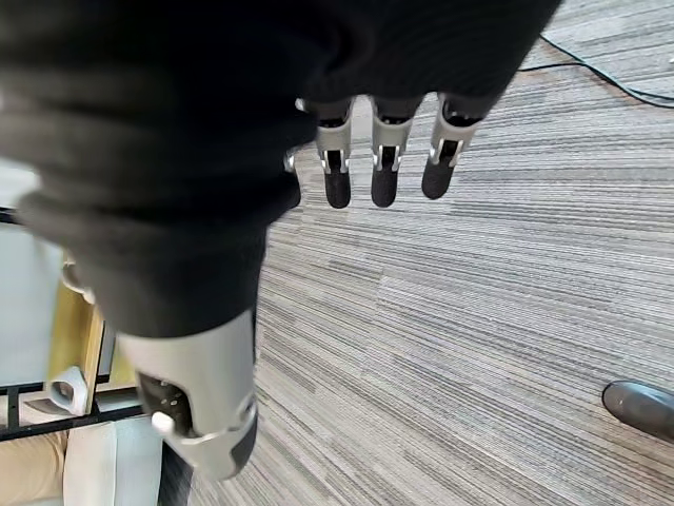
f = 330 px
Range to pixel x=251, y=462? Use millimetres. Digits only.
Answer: 1096
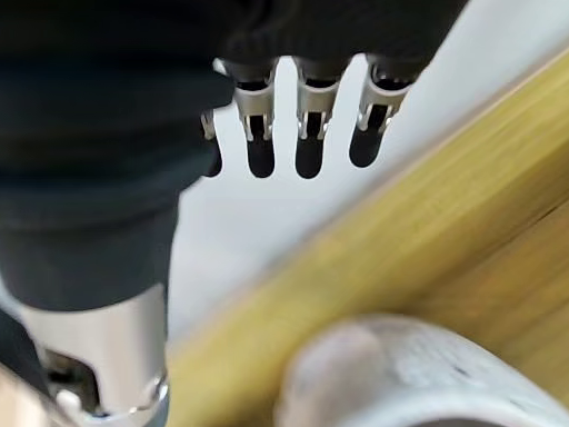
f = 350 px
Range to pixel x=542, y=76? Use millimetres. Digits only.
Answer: 183
